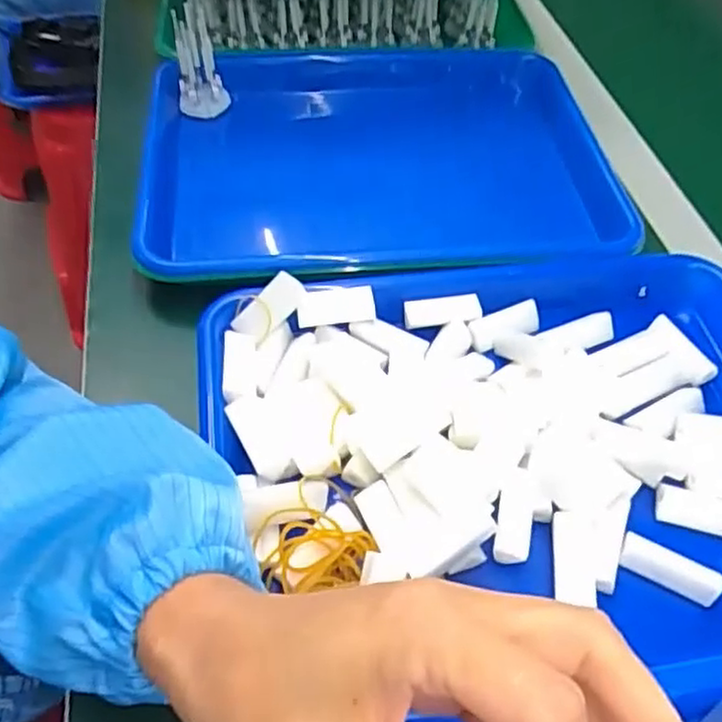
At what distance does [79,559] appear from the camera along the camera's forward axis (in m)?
0.253

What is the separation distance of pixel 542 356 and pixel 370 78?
311 millimetres

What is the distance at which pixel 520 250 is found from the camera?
0.435 meters

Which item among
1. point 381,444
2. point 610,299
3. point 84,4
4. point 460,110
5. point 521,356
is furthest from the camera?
point 84,4

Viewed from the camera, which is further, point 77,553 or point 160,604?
point 77,553

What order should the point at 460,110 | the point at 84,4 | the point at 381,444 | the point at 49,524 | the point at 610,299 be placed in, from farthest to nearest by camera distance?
the point at 84,4
the point at 460,110
the point at 610,299
the point at 381,444
the point at 49,524

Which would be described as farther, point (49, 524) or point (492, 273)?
point (492, 273)

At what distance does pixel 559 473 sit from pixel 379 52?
1.315 feet

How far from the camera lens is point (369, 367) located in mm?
386

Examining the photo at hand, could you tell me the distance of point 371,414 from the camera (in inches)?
14.14

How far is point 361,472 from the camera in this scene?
0.350m

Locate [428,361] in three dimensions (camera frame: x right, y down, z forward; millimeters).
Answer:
(39, 0, 403)

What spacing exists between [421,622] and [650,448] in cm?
22.6

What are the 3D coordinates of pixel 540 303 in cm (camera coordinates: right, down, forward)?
(11.5, -3.7, 44.4)

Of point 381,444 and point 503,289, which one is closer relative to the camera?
point 381,444

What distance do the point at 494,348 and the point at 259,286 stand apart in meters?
0.144

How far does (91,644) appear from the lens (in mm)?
235

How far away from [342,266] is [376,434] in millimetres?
123

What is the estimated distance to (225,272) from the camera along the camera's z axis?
16.34 inches

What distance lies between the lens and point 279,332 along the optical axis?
0.401m

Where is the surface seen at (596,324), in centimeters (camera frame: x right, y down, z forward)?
(14.4, -2.2, 42.5)

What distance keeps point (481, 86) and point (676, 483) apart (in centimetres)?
37.5

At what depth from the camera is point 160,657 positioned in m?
0.215
